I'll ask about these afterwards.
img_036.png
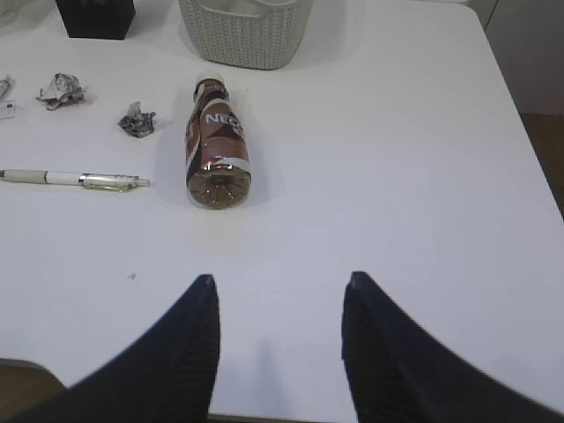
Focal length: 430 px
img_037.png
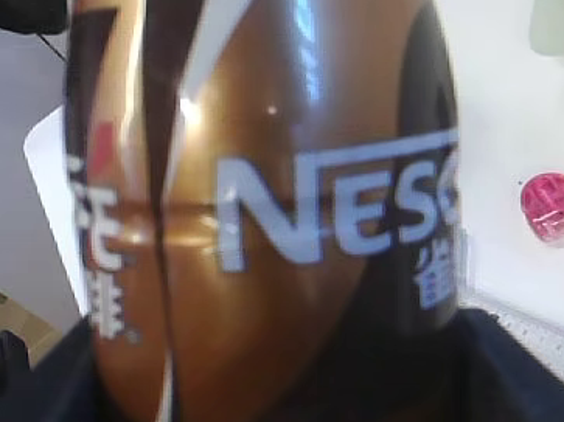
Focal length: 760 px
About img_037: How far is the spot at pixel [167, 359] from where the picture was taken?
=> ~91 millimetres
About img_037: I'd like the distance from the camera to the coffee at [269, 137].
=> ~84 millimetres
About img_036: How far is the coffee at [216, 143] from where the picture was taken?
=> ~378 millimetres
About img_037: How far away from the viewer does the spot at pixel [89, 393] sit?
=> ~95 millimetres
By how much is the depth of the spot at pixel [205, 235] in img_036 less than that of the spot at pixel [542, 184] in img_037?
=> 82 millimetres
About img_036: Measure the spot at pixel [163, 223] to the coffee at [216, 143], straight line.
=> ~89 millimetres
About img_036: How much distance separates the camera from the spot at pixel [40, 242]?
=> ~377 millimetres
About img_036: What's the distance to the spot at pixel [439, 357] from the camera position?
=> ~77 millimetres
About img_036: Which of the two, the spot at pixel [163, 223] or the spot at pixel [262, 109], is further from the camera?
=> the spot at pixel [262, 109]
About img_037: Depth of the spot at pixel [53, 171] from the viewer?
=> ~787 millimetres
